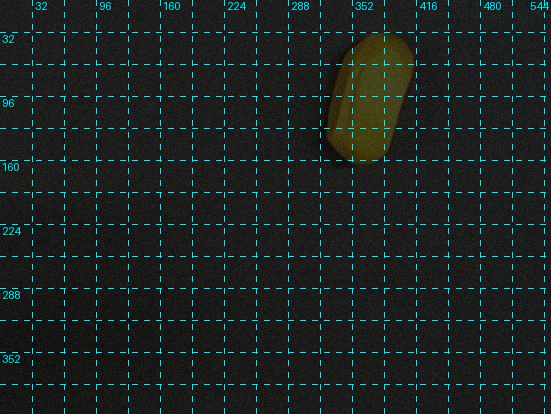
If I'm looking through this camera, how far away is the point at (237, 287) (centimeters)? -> 53.6 centimetres
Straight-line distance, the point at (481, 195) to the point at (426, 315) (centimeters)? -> 9.6 centimetres
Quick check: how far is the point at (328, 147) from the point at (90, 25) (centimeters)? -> 18.0 centimetres
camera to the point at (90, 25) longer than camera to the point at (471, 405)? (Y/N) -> N
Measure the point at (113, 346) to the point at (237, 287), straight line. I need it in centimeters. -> 10.4 centimetres
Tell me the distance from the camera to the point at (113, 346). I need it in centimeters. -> 54.1 centimetres
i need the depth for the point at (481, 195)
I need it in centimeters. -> 53.1 centimetres
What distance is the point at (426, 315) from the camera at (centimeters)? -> 55.4 centimetres
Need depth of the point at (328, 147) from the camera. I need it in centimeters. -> 51.1 centimetres
